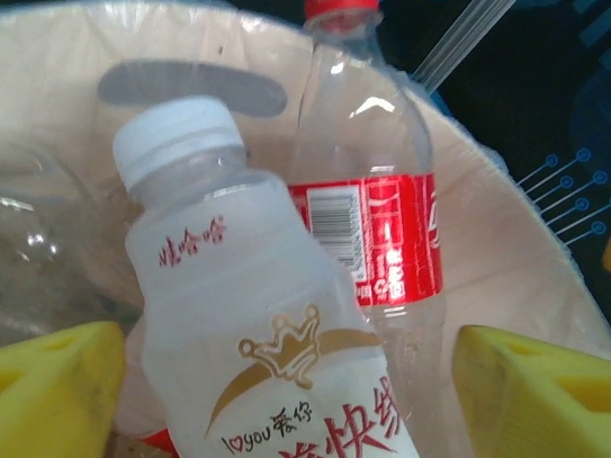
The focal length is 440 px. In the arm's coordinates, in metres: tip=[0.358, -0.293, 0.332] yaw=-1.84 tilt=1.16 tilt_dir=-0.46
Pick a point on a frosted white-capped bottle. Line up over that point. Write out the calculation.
Frosted white-capped bottle: at (260, 312)
Spot straight below the gripper: (262, 365)
Error right in the image ≈ -0.002 m
Error up in the image ≈ 0.012 m
Image right, in the arm's axes = (cos(yaw), sin(yaw)) = (cos(-1.84), sin(-1.84)) = (-0.266, -0.964)
Image up, in the arm's axes = (-sin(yaw), cos(yaw)) = (0.964, -0.266)
Move = error right × image right + error up × image up = -0.002 × (-0.266, -0.964) + 0.012 × (0.964, -0.266) = (0.012, -0.001) m
Goal = tip + move = (0.358, -0.293) + (0.012, -0.001) = (0.370, -0.294) m
Distance to move = √(0.012² + (-0.001)²) = 0.012 m
Lined up already (within 0.02 m)? 0.012 < 0.02, so yes
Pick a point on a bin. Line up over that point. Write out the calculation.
Bin: at (505, 244)
Spot straight below the gripper: (262, 365)
Error right in the image ≈ 0.126 m
Error up in the image ≈ 0.073 m
Image right, in the arm's axes = (cos(yaw), sin(yaw)) = (cos(-1.84), sin(-1.84)) = (-0.266, -0.964)
Image up, in the arm's axes = (-sin(yaw), cos(yaw)) = (0.964, -0.266)
Move = error right × image right + error up × image up = 0.126 × (-0.266, -0.964) + 0.073 × (0.964, -0.266) = (0.037, -0.141) m
Goal = tip + move = (0.358, -0.293) + (0.037, -0.141) = (0.395, -0.434) m
Distance to move = √(0.037² + (-0.141)²) = 0.146 m
Lined up already (within 0.02 m)? 0.146 ≥ 0.02, so no
